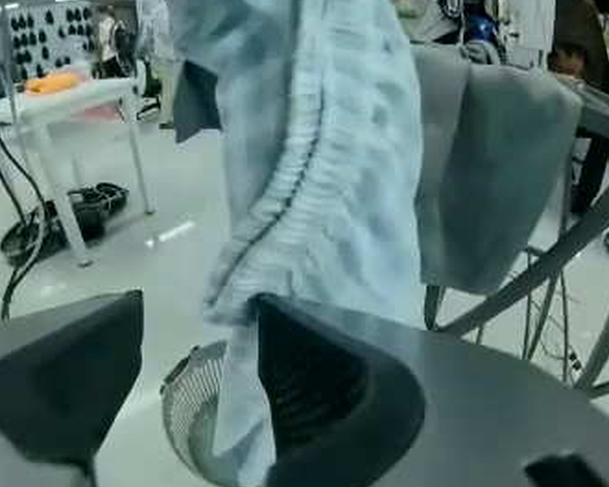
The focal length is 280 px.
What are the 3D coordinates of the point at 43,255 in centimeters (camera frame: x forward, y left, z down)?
(105.3, 129.6, 15.7)

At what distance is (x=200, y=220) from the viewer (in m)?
1.504

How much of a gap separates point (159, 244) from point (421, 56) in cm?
137.0

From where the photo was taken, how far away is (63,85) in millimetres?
857

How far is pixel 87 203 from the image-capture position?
120.5 cm

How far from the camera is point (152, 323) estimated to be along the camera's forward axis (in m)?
0.978

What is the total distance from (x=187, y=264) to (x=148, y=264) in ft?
0.611

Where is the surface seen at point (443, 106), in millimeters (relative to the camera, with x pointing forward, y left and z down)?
(246, -138, -117)

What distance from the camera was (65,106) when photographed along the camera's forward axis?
0.707 m

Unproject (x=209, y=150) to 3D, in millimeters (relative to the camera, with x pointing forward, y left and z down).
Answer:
(2257, 808, -804)

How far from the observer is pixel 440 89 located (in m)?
0.241

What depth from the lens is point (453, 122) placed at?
25.0 cm

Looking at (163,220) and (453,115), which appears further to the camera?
(163,220)

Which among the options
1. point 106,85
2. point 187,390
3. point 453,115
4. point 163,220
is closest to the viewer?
point 453,115

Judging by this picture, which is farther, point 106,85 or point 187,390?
point 106,85

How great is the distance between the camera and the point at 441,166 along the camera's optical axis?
0.272 m

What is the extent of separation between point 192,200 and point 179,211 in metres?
0.136

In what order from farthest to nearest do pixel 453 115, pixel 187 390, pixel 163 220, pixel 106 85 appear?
pixel 163 220 > pixel 106 85 > pixel 187 390 > pixel 453 115

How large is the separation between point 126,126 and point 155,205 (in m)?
0.560

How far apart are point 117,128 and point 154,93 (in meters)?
2.456

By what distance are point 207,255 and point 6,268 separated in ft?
3.548

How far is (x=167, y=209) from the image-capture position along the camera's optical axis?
5.026 ft
